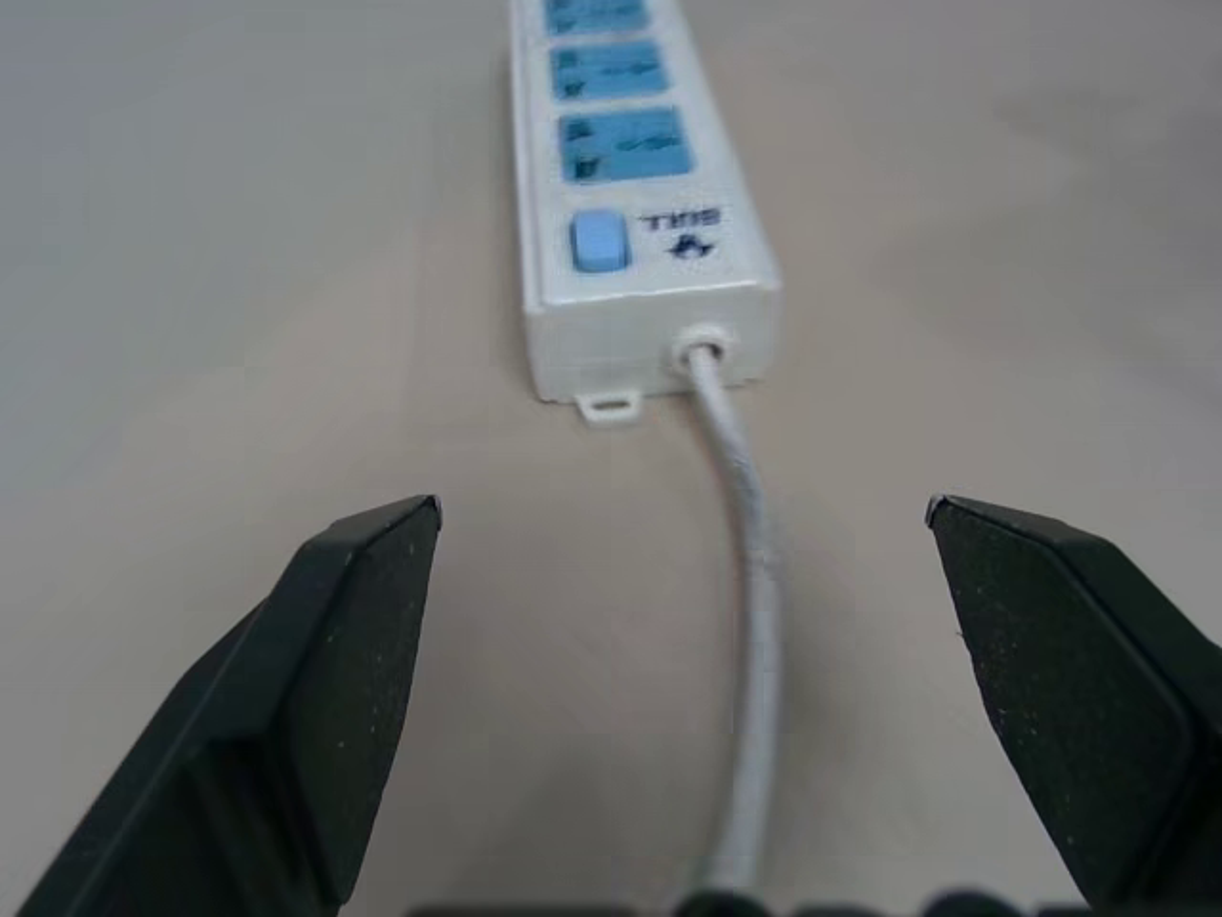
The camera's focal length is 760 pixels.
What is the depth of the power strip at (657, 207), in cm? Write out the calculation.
Real size ≈ 5.3 cm
Edge pixels: (521, 215), (751, 202)
Size in pixels = sqrt((751 - 521)^2 + (215 - 202)^2) = 230 px
Depth = focal length * real size / size in pixels = 760 * 5.3 / 230 = 17.5 cm
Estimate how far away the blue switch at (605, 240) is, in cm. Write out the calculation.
Real size ≈ 1.2 cm
Edge pixels: (571, 243), (627, 239)
Size in pixels = sqrt((627 - 571)^2 + (243 - 239)^2) = 56 px
Depth = focal length * real size / size in pixels = 760 * 1.2 / 56 = 16.3 cm
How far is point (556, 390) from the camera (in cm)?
17.8
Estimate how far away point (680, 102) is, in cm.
19.7
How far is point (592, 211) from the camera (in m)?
0.17
